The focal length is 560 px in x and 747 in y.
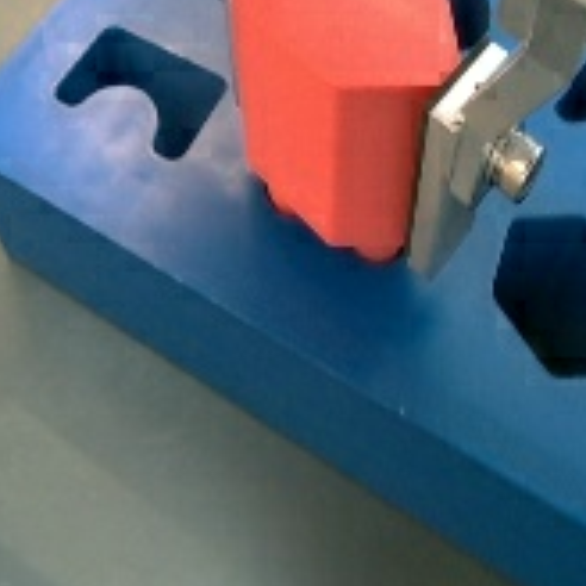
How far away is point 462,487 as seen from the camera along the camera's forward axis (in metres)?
0.145

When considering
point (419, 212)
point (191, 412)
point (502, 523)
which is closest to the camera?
point (419, 212)

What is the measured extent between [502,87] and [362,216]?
4.1 cm

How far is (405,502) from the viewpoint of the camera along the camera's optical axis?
169 mm

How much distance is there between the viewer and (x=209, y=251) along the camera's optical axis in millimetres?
156

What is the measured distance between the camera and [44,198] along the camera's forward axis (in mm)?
163

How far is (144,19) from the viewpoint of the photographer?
196mm

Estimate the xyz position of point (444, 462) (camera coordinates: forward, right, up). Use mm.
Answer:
(141, 39, -32)

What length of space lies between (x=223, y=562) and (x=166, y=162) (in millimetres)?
92

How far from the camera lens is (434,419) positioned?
0.445ft

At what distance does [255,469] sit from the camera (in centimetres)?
18.2

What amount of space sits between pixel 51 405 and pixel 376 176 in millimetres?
131

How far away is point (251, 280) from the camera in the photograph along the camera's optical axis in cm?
15.2

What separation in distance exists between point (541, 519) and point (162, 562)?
4.26 inches

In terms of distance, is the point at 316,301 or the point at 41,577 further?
the point at 41,577

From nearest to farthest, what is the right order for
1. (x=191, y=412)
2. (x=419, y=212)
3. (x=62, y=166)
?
1. (x=419, y=212)
2. (x=62, y=166)
3. (x=191, y=412)

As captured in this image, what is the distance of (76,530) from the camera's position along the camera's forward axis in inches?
6.89

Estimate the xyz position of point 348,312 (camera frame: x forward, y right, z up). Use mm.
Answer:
(148, 15, -4)

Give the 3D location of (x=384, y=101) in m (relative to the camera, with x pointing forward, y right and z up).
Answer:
(0.110, 0.018, 0.029)

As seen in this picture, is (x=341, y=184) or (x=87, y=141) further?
(x=87, y=141)

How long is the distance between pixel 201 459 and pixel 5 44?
188mm

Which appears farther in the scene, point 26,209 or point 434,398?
point 26,209

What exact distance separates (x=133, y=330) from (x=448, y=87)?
5.02 inches
